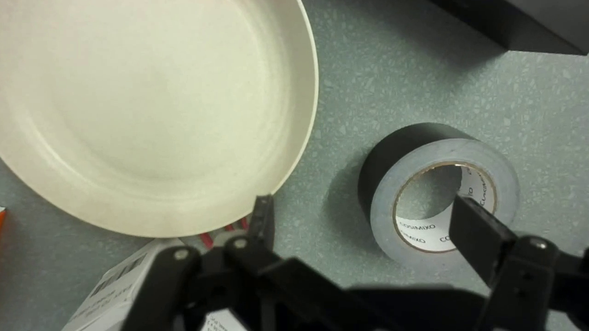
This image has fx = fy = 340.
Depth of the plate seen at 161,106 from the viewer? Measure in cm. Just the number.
27.6
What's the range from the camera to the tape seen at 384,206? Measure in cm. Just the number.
26.3
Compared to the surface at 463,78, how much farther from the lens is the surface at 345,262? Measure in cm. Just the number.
6.9
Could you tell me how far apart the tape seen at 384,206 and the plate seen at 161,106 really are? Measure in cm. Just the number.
19.7
